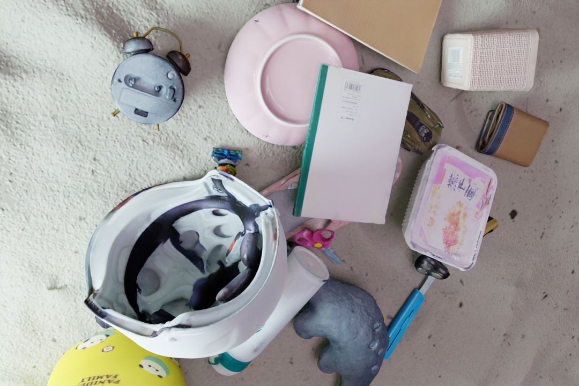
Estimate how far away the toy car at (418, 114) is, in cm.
74.0
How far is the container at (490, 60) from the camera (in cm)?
73.7
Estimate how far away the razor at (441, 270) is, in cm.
84.9
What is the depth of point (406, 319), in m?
0.87
